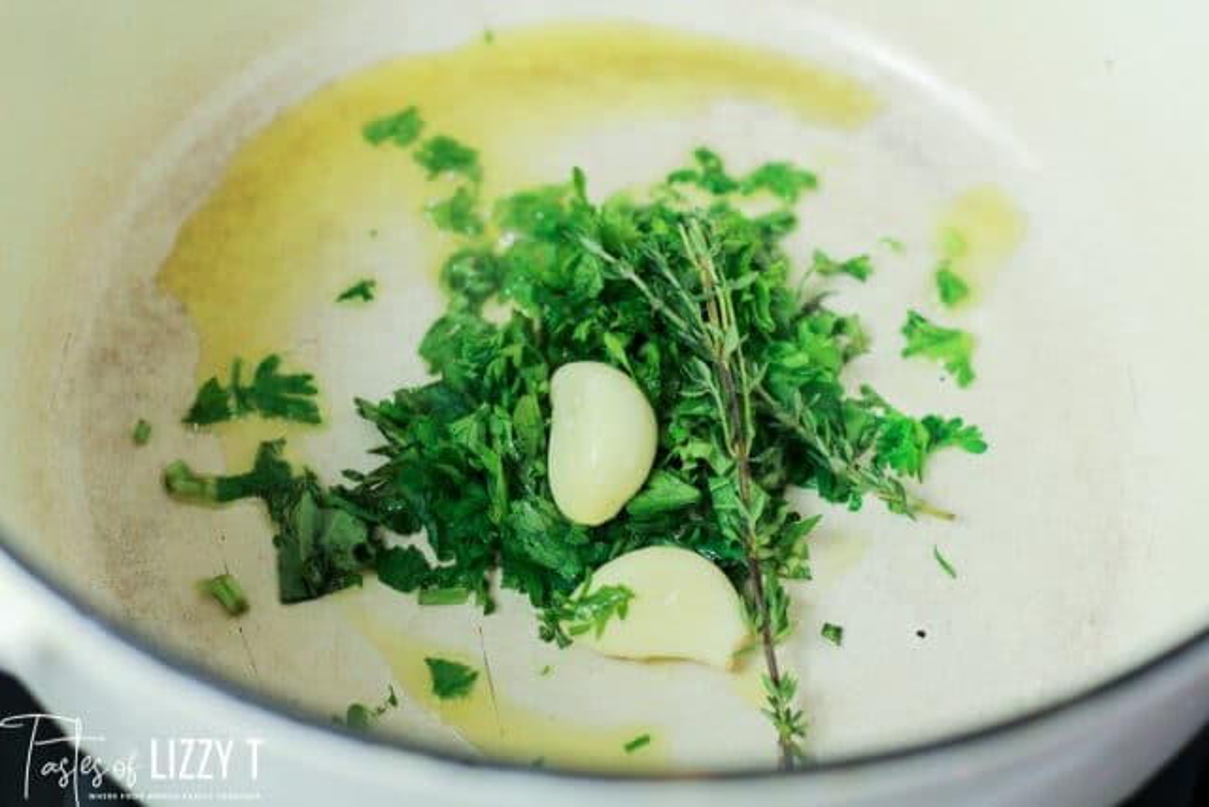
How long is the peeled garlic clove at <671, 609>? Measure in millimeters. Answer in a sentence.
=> The longest side of the peeled garlic clove at <671, 609> is approximately 27 mm.
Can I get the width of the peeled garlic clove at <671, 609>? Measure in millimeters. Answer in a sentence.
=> The peeled garlic clove at <671, 609> has a width of 18 mm.
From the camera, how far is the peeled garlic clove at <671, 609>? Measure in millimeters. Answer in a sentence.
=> The peeled garlic clove at <671, 609> is at a depth of 345 mm.
